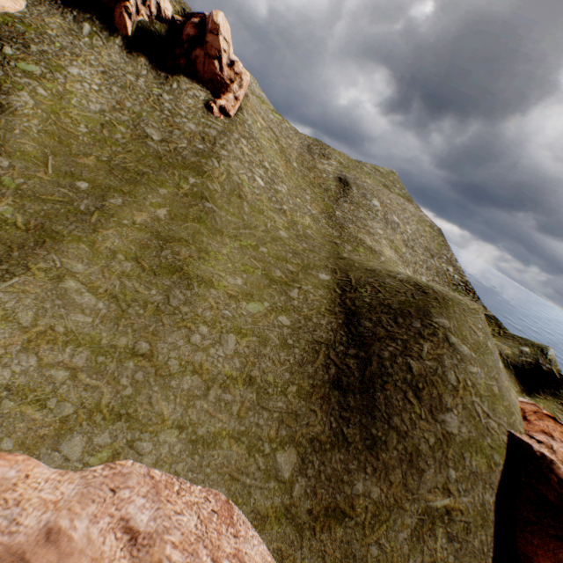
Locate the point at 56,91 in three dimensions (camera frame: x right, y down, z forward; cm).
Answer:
(-1996, -1691, 2500)

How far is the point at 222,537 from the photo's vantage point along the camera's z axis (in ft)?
39.6

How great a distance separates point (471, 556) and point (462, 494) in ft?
9.28

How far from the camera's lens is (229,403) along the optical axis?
16.4m

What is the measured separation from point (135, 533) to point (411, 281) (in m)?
25.0

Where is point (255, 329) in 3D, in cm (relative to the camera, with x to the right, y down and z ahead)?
(-184, 339, 1992)

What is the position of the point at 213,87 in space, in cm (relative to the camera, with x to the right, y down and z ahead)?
(-917, -2610, 3788)

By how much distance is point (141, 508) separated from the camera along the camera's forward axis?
11.4 metres

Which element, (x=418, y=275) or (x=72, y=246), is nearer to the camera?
(x=72, y=246)

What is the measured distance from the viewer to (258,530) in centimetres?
1348

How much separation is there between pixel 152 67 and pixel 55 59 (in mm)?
10448

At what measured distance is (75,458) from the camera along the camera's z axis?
12.1 metres

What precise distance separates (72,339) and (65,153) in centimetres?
1668

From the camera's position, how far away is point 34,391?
1265 centimetres

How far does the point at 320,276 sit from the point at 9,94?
95.8 ft

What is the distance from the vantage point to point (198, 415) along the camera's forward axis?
15.3 metres

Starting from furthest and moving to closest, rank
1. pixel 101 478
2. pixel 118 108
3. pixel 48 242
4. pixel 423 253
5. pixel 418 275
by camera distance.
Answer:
1. pixel 423 253
2. pixel 418 275
3. pixel 118 108
4. pixel 48 242
5. pixel 101 478

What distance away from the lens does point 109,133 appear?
2623 centimetres

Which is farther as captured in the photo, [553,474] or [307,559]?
[553,474]

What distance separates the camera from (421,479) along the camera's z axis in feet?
53.3

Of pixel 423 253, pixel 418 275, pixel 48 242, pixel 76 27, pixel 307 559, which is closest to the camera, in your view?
pixel 307 559

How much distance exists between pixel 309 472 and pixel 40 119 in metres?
32.2

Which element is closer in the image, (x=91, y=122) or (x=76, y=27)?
(x=91, y=122)
